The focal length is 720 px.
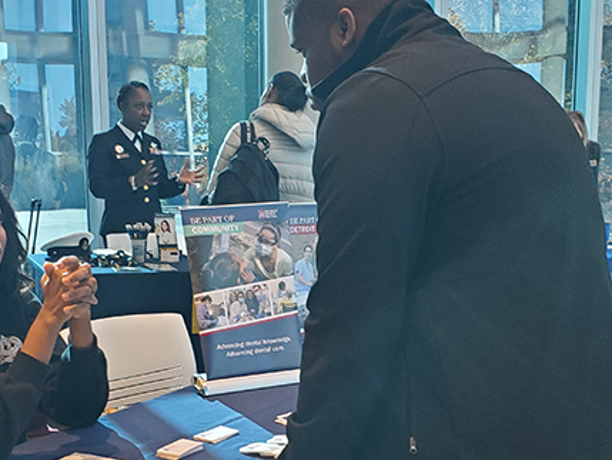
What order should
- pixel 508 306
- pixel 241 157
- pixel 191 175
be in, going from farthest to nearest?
pixel 191 175 → pixel 241 157 → pixel 508 306

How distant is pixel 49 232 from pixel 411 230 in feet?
19.5

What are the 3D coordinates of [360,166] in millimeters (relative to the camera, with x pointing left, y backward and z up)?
(-73, -985, 86)

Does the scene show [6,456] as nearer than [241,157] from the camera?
Yes

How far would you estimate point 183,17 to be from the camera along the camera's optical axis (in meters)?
6.82

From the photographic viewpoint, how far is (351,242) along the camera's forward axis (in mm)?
984

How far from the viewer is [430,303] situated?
999 millimetres

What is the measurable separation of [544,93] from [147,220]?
11.9 feet

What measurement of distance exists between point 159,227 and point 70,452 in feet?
7.32

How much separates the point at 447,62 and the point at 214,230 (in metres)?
1.08

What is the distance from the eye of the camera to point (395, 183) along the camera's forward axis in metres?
0.97

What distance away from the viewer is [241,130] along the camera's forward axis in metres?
3.50

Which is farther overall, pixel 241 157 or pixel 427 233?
pixel 241 157

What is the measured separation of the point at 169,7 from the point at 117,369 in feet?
17.0

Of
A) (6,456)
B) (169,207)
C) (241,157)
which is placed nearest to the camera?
(6,456)

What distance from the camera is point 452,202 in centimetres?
101

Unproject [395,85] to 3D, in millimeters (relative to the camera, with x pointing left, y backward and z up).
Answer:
(-124, -1005, 200)

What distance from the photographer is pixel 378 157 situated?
3.21ft

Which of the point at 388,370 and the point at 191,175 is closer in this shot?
the point at 388,370

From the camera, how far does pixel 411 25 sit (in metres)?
1.12

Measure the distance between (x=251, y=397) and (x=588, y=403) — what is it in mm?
1099

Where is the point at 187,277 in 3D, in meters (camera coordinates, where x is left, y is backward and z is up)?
(0.57, -3.43, -0.23)

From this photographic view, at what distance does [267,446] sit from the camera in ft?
5.10
